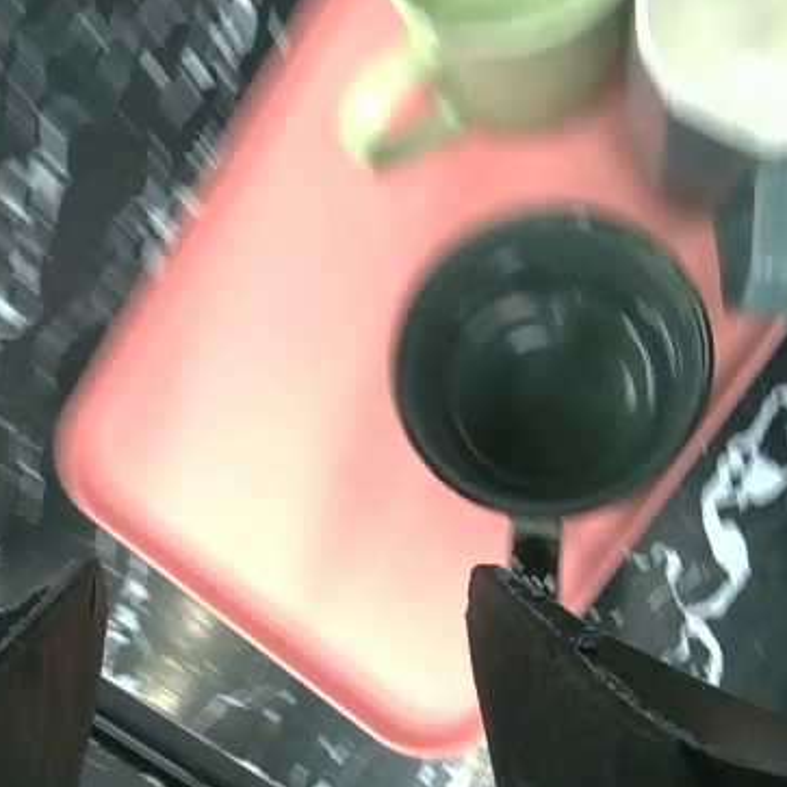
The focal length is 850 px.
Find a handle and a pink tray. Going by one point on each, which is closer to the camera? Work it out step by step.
Handle: pixel (770, 256), depth ~ 20.9 cm
Pink tray: pixel (230, 441), depth ~ 36.5 cm
Depths: 20.9 < 36.5
Answer: handle
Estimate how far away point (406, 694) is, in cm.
34.2
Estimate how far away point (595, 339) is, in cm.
29.8
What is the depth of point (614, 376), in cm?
30.1
